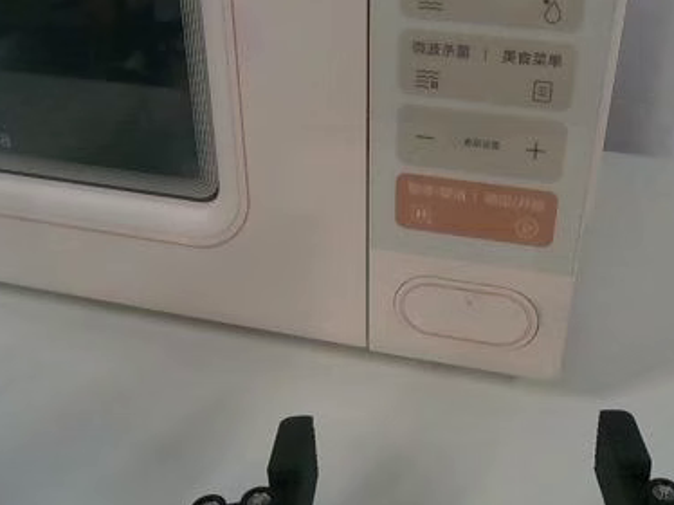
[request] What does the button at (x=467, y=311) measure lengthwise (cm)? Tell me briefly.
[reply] Somewhere around 5.8 cm.
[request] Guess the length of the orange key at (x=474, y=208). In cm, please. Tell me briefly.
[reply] Best guess, 5.8 cm.
